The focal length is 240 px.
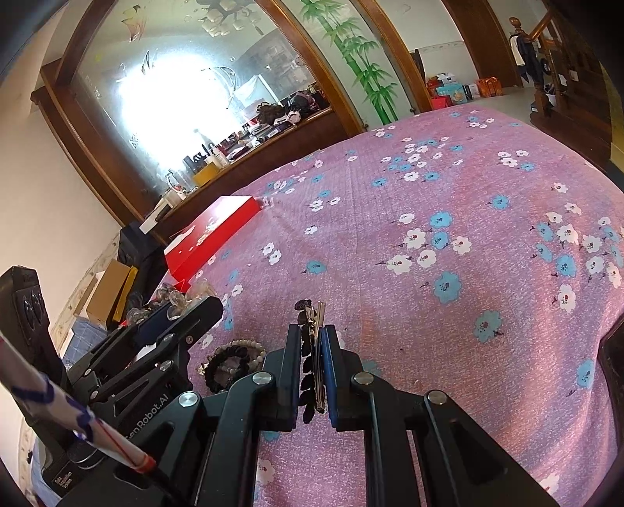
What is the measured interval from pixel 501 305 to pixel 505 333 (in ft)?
0.070

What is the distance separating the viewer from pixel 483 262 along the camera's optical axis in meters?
0.152

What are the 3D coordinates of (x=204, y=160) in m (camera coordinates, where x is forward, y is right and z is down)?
(0.872, -0.440, -0.460)

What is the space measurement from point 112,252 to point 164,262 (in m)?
0.614

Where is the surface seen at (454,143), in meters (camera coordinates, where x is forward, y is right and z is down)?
(0.292, 0.234, -0.202)

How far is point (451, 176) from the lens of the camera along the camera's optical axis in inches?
9.54

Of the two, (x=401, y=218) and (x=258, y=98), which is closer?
(x=401, y=218)

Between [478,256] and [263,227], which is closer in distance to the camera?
[478,256]

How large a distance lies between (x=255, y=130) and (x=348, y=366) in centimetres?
86.7

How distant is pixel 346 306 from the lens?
0.654 feet

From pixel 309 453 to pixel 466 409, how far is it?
102 millimetres

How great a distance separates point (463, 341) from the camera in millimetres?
125

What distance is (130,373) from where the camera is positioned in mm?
90

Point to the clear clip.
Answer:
(171, 300)

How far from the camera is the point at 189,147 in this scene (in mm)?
956

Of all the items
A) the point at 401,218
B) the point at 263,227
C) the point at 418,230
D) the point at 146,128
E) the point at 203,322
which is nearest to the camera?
the point at 203,322

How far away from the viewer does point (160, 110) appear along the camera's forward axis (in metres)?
0.809

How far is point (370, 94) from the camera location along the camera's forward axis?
0.656 m
